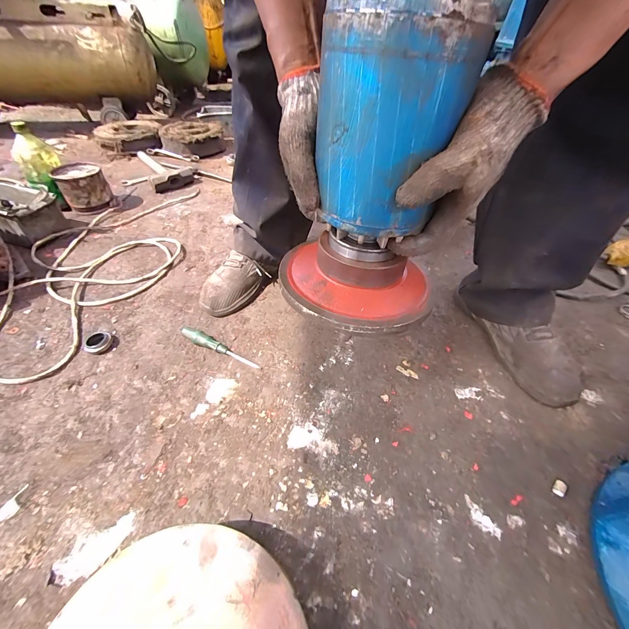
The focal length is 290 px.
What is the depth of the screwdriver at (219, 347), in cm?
51.8
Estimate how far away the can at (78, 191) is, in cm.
85.4
